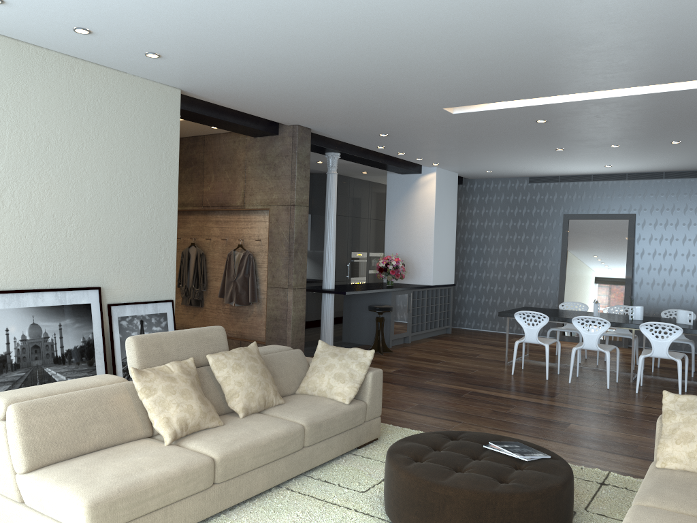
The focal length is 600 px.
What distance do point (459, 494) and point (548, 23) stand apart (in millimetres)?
2882

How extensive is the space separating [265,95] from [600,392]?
4876 mm

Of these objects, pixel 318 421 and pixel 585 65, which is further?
pixel 585 65

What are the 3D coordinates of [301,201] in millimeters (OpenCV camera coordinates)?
(-576, -726, 7356)

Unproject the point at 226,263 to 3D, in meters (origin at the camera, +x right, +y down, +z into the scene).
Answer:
(-1.61, 0.02, 7.95)

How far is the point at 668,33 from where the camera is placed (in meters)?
3.92

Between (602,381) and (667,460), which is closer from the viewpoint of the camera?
(667,460)

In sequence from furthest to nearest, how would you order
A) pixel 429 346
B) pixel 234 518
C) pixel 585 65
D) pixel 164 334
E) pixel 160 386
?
1. pixel 429 346
2. pixel 585 65
3. pixel 164 334
4. pixel 160 386
5. pixel 234 518

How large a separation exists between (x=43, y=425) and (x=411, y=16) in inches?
124

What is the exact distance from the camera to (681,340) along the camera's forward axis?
26.9ft

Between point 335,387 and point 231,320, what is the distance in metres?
3.77

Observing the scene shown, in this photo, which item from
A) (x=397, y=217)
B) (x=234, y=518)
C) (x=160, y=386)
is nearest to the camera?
(x=234, y=518)

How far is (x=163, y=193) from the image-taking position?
5.64 m

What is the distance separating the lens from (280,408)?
13.9 feet

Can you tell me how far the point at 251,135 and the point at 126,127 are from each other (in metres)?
2.35

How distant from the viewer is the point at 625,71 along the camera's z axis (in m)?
4.77

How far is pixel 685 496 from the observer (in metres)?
2.91

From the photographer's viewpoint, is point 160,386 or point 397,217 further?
point 397,217

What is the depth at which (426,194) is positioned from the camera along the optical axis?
10.6 metres

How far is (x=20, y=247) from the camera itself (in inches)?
179

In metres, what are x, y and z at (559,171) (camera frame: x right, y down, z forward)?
(3.67, -1.57, 10.51)

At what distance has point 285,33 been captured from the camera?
4.15 metres

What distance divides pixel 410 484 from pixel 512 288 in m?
8.90
